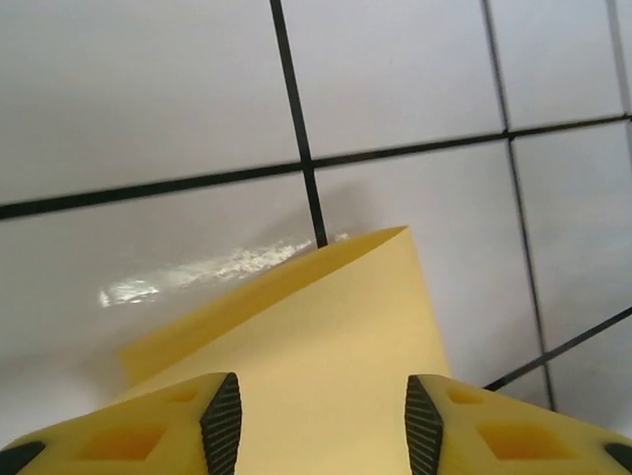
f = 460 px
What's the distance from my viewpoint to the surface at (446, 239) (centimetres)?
17.6 cm

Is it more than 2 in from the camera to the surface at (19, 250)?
Yes

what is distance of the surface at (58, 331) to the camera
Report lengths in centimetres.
11.3 cm

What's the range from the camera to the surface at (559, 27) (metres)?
0.215 m

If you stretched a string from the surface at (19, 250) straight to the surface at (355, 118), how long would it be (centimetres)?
10.7 cm

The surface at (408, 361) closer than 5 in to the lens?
No

